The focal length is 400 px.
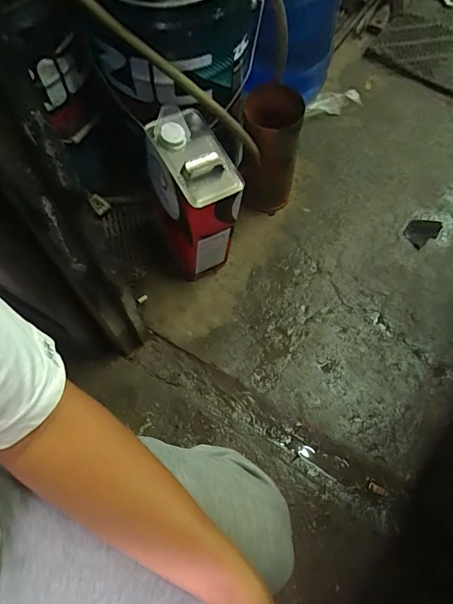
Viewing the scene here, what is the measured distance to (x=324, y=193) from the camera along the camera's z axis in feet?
3.38

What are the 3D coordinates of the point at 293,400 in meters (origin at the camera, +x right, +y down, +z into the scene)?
(0.139, 0.211, 0.796)

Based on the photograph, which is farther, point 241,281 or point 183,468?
point 241,281

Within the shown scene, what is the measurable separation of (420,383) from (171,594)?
672 millimetres

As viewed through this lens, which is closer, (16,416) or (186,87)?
(16,416)

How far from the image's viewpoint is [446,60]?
120.7 centimetres

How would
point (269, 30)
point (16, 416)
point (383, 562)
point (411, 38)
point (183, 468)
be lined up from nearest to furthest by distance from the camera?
point (16, 416) → point (183, 468) → point (383, 562) → point (269, 30) → point (411, 38)

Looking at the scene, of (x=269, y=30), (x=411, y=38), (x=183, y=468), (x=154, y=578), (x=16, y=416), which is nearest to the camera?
(x=16, y=416)

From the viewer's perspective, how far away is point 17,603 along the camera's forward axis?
13.42 inches

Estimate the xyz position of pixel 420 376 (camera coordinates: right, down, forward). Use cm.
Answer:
(40.8, 16.7, 82.3)

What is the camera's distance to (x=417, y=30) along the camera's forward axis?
4.102 ft

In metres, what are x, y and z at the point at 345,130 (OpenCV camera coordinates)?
(0.300, -0.398, 1.138)

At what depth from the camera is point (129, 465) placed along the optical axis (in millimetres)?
314

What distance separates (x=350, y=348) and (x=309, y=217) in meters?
0.33

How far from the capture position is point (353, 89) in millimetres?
1141

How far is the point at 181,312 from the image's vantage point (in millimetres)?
892

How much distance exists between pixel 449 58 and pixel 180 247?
0.90 metres

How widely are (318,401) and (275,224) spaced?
1.436 ft

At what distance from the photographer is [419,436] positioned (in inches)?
29.39

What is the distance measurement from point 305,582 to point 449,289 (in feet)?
2.25

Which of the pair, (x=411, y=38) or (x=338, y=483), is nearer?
(x=338, y=483)

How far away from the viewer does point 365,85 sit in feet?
3.93

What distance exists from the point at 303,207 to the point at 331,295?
0.756 feet
